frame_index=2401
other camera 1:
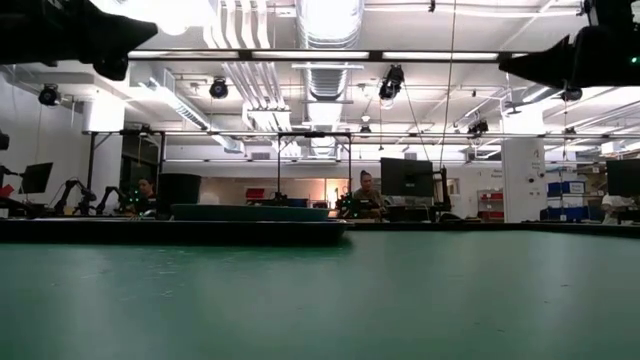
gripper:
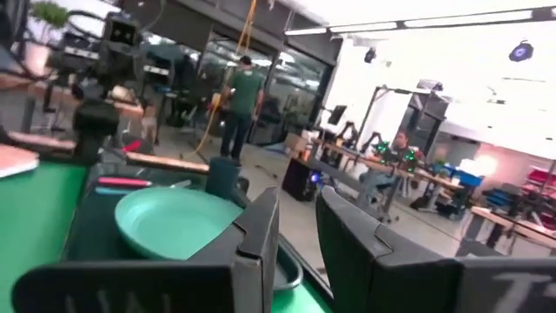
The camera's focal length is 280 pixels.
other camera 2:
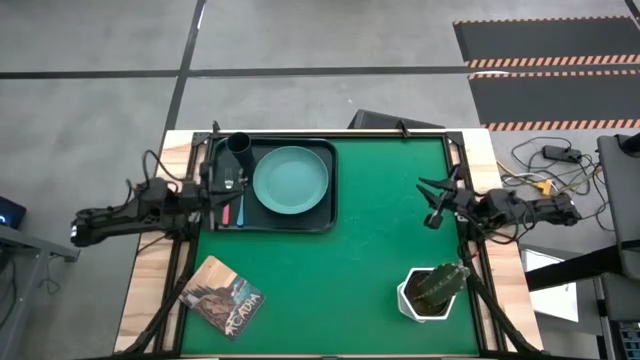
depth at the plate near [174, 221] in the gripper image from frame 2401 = 21.2 in
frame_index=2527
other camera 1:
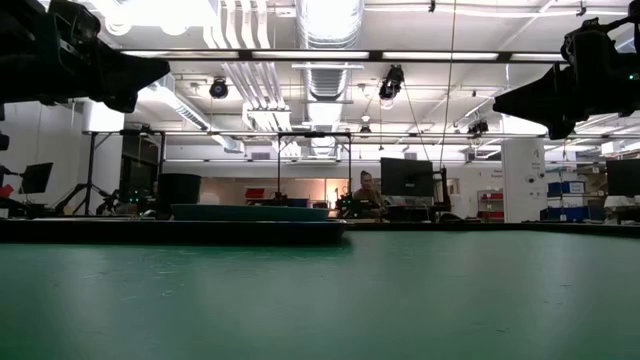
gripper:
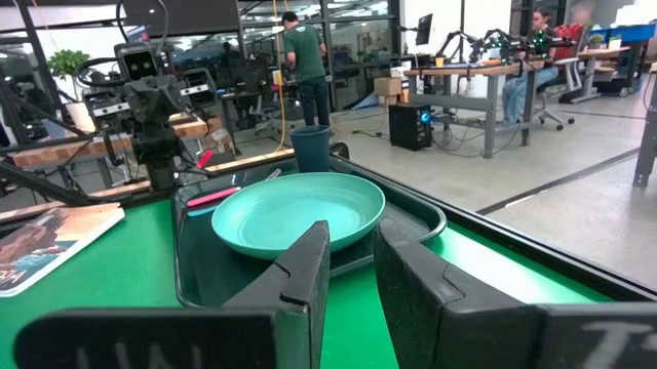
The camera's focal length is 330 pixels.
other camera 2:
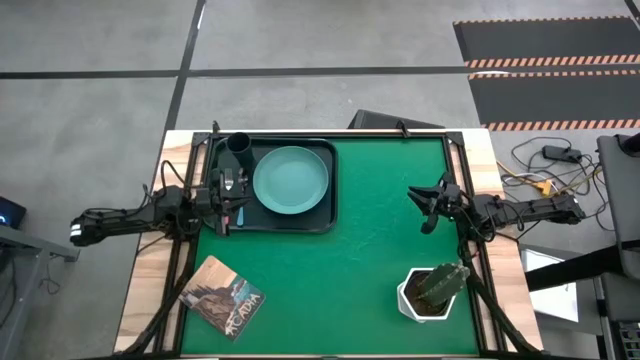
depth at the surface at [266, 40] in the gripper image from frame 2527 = 195.7 in
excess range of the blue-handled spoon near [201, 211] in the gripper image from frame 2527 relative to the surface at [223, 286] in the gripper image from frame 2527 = 8.6 in
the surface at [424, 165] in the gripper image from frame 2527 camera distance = 132.4 in
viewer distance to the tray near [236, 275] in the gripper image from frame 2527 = 15.9 in
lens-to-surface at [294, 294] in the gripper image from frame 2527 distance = 2.4 in
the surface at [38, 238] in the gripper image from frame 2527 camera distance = 21.8 in
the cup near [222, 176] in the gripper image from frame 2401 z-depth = 25.8 in
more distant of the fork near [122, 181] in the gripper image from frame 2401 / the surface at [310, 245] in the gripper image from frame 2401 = the surface at [310, 245] in the gripper image from frame 2401
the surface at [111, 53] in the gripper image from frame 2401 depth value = 19.5 in
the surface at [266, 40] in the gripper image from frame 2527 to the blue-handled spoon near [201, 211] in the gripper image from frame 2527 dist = 194.3 in
